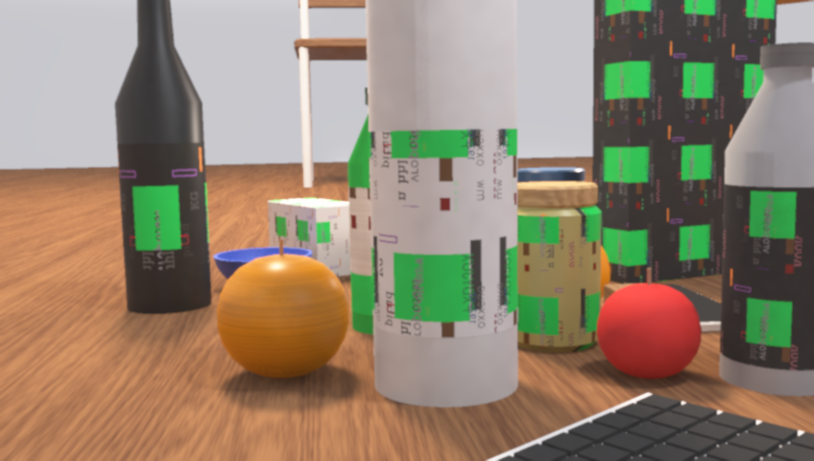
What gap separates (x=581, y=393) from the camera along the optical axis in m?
0.472

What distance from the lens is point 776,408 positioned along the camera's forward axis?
17.30 inches

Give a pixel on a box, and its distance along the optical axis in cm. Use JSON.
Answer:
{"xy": [313, 230], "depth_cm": 86.8}

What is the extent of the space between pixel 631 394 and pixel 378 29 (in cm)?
25.5

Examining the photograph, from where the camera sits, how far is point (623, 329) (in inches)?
18.84

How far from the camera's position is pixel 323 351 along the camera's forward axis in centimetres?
49.3

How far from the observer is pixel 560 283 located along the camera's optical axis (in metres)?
0.548

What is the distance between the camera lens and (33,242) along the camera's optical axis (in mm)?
1242

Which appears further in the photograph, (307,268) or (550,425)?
(307,268)

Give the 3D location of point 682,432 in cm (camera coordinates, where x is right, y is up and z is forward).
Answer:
(12.4, -9.1, 36.1)

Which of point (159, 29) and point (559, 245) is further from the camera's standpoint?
point (159, 29)

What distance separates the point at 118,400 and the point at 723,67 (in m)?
0.664

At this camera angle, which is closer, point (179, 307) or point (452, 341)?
point (452, 341)

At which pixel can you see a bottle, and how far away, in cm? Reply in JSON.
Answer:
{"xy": [771, 232], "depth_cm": 45.4}

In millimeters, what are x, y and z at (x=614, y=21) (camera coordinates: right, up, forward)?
(206, 207, 793)

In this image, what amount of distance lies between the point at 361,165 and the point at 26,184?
2.766 metres

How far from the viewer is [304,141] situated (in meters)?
2.513

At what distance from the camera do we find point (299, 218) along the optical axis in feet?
2.937

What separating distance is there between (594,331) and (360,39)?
2054 mm
